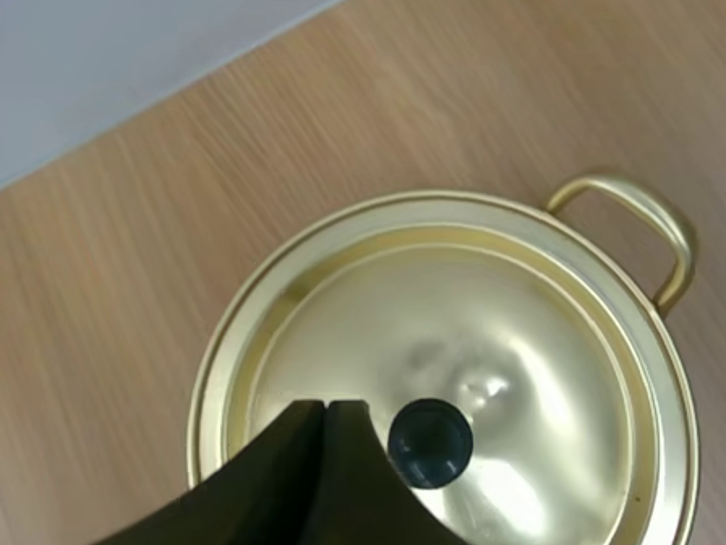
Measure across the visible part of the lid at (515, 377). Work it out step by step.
Actual size ≈ 15.7 cm
Edges: (263, 267), (697, 456)
Size in the image = sqrt((697 - 263)^2 + (456 - 267)^2) = 473 px
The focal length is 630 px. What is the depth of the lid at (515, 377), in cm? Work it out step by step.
Distance from the camera = focal length * actual size / size in the image = 630 * 15.7 / 473 = 20.9 cm
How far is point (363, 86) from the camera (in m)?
0.309
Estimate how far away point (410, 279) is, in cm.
22.9
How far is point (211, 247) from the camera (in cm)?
30.4
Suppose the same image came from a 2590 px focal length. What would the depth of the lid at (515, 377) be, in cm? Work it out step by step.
Distance from the camera = focal length * actual size / size in the image = 2590 * 15.7 / 473 = 86.0 cm
